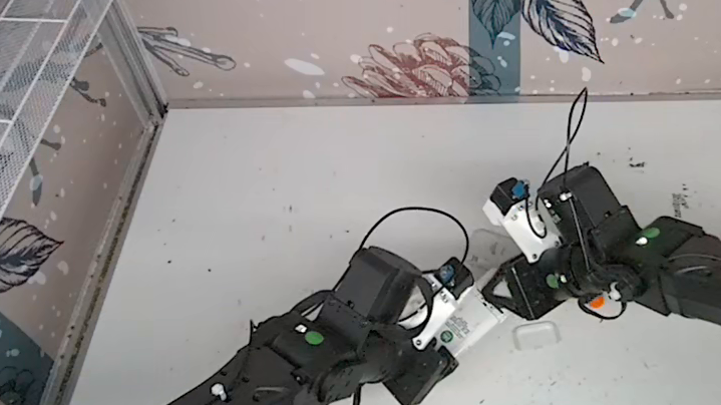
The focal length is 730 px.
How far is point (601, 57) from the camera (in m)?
1.23
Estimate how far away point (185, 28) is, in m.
1.17
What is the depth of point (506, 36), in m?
1.20
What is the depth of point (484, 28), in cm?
118.6
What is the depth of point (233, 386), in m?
0.54
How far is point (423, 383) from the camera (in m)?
0.73
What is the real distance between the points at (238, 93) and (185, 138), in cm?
11.7
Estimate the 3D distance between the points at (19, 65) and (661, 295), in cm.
75.8
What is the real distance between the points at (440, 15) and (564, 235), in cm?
54.6
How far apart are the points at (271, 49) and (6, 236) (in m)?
0.48
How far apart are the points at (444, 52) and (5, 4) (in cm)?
62.2
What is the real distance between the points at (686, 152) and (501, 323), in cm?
49.7
